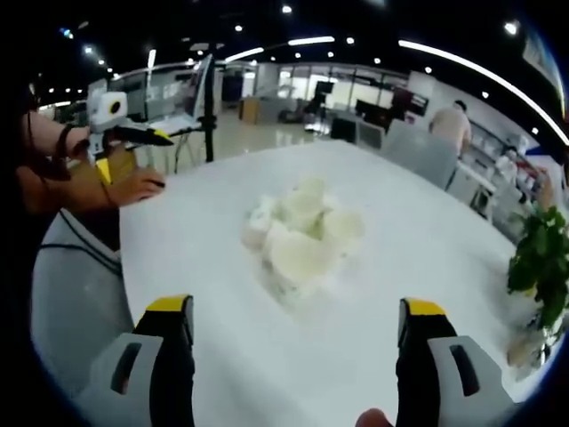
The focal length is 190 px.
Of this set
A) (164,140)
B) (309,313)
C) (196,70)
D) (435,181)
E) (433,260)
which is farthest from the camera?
(435,181)

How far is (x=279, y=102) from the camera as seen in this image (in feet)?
14.632

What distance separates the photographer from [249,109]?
439.4cm

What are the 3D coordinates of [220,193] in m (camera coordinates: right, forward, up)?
(-0.192, 0.475, 0.061)

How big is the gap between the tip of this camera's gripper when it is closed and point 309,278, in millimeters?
87

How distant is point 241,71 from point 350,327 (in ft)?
20.872

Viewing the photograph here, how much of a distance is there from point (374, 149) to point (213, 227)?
1983mm

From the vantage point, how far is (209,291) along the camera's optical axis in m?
0.254

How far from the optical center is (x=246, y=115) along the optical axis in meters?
4.499

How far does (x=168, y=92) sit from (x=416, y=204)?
6.246m

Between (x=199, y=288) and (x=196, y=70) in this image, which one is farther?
(x=196, y=70)

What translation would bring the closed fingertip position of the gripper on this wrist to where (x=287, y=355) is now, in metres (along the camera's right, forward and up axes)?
(-0.018, 0.067, -0.123)

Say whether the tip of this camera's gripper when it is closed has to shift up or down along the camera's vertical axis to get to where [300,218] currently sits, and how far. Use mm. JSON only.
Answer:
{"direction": "up", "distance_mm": 52}

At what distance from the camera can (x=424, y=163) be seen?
0.825m

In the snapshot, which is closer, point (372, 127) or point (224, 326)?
point (224, 326)

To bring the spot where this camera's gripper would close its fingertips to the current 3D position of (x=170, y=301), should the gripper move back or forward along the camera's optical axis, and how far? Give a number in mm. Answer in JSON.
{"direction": "back", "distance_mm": 42}

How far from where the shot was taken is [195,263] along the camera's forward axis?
29.0 cm

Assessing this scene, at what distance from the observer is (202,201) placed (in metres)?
0.437

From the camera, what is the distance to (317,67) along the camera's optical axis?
4363 millimetres

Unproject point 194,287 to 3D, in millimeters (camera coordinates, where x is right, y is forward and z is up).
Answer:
(-155, 252, -112)

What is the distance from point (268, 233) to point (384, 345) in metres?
0.263

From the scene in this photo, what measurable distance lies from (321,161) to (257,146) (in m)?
2.678

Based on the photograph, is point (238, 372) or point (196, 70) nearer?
point (238, 372)

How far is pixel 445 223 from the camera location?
1.650 feet

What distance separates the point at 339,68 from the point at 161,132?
19.287 ft

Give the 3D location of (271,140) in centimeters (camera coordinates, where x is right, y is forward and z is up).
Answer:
(-41.5, 345.8, 146.7)

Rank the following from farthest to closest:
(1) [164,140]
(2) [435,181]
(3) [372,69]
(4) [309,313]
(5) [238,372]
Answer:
1. (3) [372,69]
2. (2) [435,181]
3. (1) [164,140]
4. (4) [309,313]
5. (5) [238,372]
